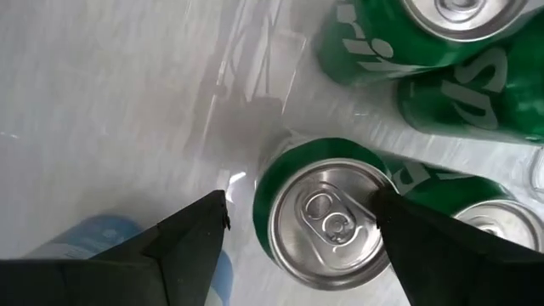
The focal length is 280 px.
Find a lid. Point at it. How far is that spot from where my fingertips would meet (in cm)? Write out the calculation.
Where the fingertips would meet: at (302, 201), depth ≈ 10.9 cm
Lid: at (324, 233), depth ≈ 10.7 cm
Forward = object depth - fingertip depth = 10.7 - 10.9 = -0.2 cm
Right of the fingertips ≈ 0.8 cm
Down from the fingertips ≈ 1.2 cm
Total distance = sqrt(forward^2 + right^2 + down^2) = sqrt((-0.2)^2 + 0.8^2 + 1.2^2) = 1.5 cm
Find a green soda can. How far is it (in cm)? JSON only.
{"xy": [477, 100], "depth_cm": 14.2}
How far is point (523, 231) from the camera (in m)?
0.11
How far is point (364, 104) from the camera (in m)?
0.23
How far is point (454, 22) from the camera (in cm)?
10.2
